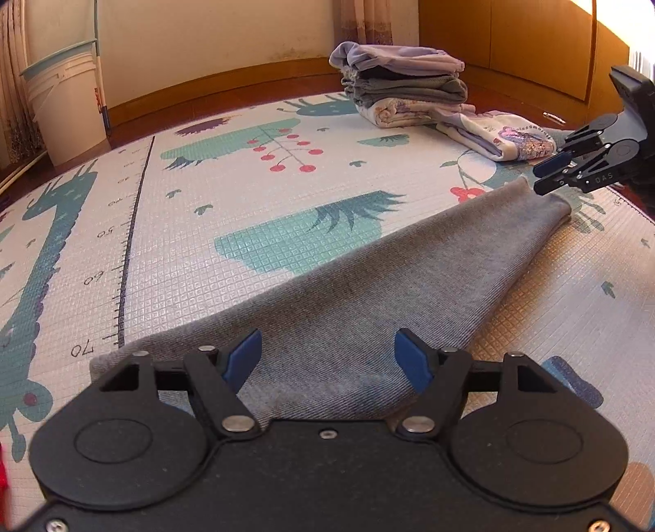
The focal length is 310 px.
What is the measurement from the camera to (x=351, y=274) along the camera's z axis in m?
0.213

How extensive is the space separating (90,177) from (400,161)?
67.9cm

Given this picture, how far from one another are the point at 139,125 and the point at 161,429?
1.248 metres

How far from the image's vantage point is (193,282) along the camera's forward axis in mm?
261

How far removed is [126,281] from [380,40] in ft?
5.146

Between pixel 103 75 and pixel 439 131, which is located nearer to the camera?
pixel 439 131

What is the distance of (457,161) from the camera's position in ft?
1.433

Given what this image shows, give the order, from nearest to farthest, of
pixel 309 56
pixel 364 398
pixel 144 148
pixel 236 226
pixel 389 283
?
1. pixel 364 398
2. pixel 389 283
3. pixel 236 226
4. pixel 144 148
5. pixel 309 56

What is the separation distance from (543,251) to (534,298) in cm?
7.8

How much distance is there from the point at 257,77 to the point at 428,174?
127.2cm

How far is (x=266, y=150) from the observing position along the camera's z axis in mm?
501

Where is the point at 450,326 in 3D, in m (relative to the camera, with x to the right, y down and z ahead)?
(0.069, 0.036, 0.163)

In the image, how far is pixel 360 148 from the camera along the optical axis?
18.90 inches

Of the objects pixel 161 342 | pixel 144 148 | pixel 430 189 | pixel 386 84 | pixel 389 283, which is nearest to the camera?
pixel 161 342

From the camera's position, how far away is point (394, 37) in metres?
1.373

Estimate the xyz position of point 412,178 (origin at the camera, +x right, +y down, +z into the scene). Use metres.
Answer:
(0.114, -0.116, 0.393)

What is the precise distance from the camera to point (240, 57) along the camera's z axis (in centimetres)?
118.5

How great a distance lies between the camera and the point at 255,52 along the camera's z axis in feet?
3.935

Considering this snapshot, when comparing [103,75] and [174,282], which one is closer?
[174,282]

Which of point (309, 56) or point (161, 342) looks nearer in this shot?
point (161, 342)

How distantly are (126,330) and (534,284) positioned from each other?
369mm

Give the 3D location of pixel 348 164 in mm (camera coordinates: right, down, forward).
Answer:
(29, -146, 432)

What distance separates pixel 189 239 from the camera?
1.028 feet
